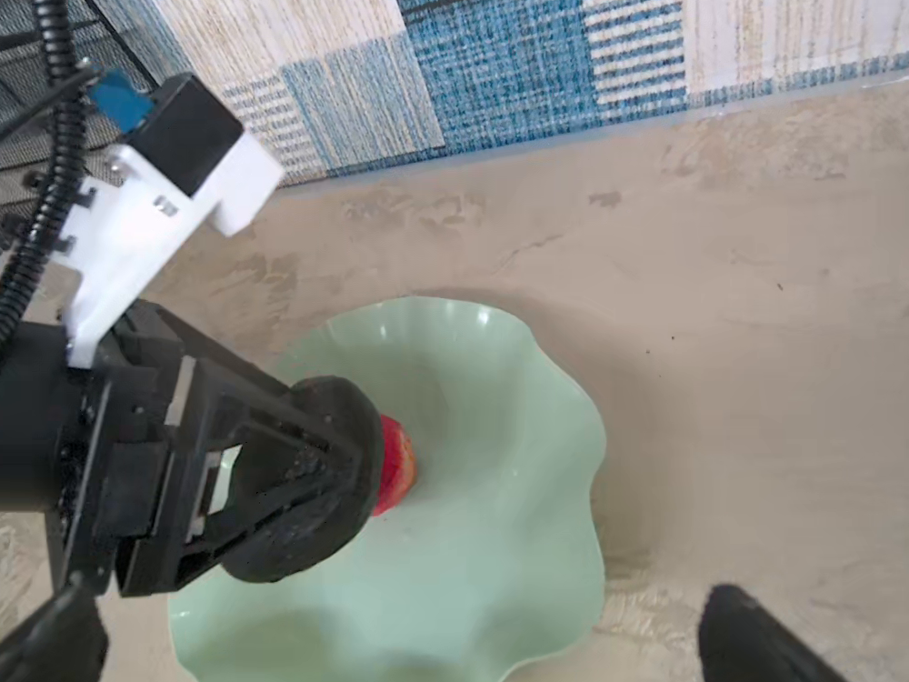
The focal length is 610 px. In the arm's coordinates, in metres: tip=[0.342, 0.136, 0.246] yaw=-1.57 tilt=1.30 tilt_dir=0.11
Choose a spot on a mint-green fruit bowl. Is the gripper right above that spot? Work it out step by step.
Mint-green fruit bowl: at (352, 663)
Going straight down, the gripper lands: below the image
Gap right in the image ~ -0.110 m
Gap up in the image ~ 0.066 m
Image right, in the arm's axes = (cos(yaw), sin(yaw)) = (cos(-1.57), sin(-1.57)) = (0.001, -1.000)
Image up, in the arm's axes = (-sin(yaw), cos(yaw)) = (1.000, 0.001)
Move = gap right * image right + gap up * image up = -0.110 * (0.001, -1.000) + 0.066 * (1.000, 0.001) = (0.066, 0.110) m
Target = tip + move = (0.342, 0.136) + (0.066, 0.110) = (0.408, 0.246) m
Distance to move = sqrt(0.066**2 + 0.110**2) = 0.128 m
Lined up (within 0.02 m)? 0.128 >= 0.02, so no
